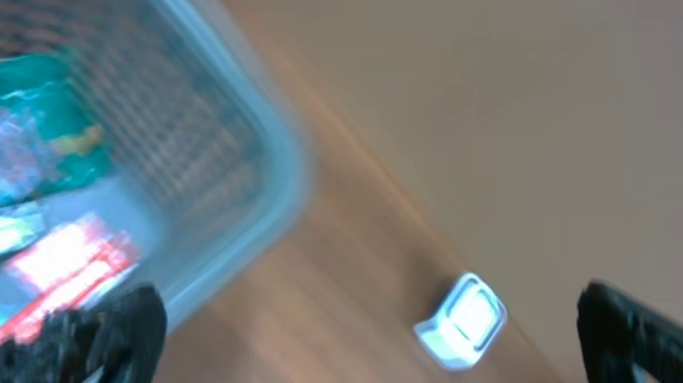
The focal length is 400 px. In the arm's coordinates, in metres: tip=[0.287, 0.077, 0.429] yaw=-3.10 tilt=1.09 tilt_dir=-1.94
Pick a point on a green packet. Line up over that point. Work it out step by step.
Green packet: at (42, 158)
Going straight down, the gripper lands at: (109, 359)
Error right in the picture ≈ -0.114 m
Error up in the picture ≈ 0.175 m
Picture right, in the arm's axes = (cos(yaw), sin(yaw)) = (cos(-3.10), sin(-3.10)) = (-0.999, -0.042)
Picture up, in the arm's axes = (-sin(yaw), cos(yaw)) = (0.042, -0.999)
Move = error right * picture right + error up * picture up = -0.114 * (-0.999, -0.042) + 0.175 * (0.042, -0.999) = (0.121, -0.170) m
New position = tip + move = (0.287, 0.077) + (0.121, -0.170) = (0.408, -0.093) m
Length of the move = sqrt(0.121^2 + (-0.170)^2) = 0.209 m
Lined up to begin with (within 0.02 m)? 0.209 >= 0.02, so no
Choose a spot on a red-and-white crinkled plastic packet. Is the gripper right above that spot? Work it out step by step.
Red-and-white crinkled plastic packet: at (65, 272)
Going straight down, the gripper lands at: (109, 359)
Error right in the picture ≈ -0.062 m
Error up in the picture ≈ 0.072 m
Picture right, in the arm's axes = (cos(yaw), sin(yaw)) = (cos(-3.10), sin(-3.10)) = (-0.999, -0.042)
Picture up, in the arm's axes = (-sin(yaw), cos(yaw)) = (0.042, -0.999)
Move = error right * picture right + error up * picture up = -0.062 * (-0.999, -0.042) + 0.072 * (0.042, -0.999) = (0.065, -0.069) m
New position = tip + move = (0.287, 0.077) + (0.065, -0.069) = (0.352, 0.008) m
Length of the move = sqrt(0.065^2 + (-0.069)^2) = 0.095 m
Lined up (within 0.02 m)? 0.095 >= 0.02, so no
